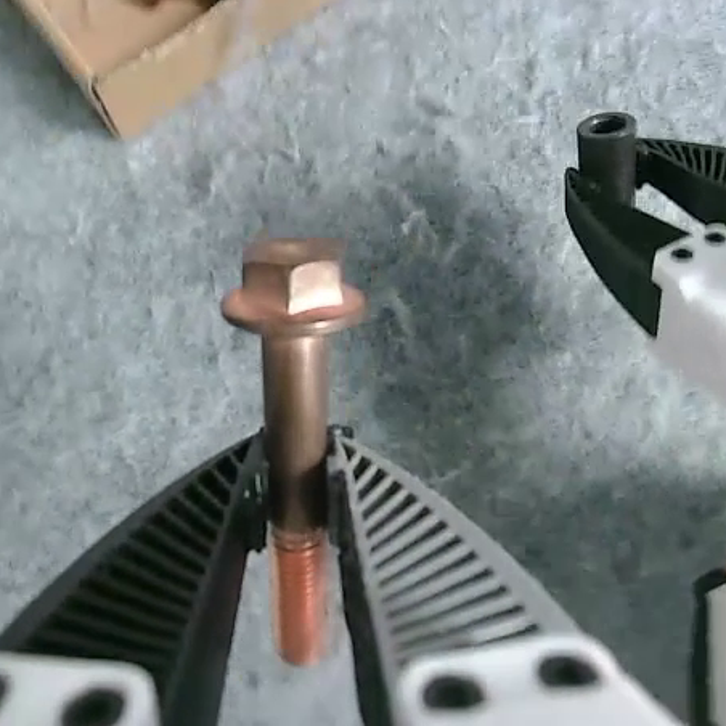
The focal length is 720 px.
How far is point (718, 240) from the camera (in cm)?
19.7
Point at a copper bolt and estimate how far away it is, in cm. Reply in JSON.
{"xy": [296, 391], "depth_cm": 11.6}
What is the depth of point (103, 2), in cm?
32.0
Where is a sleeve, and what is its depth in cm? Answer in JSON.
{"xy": [604, 143], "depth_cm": 23.2}
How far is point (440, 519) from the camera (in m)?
0.10
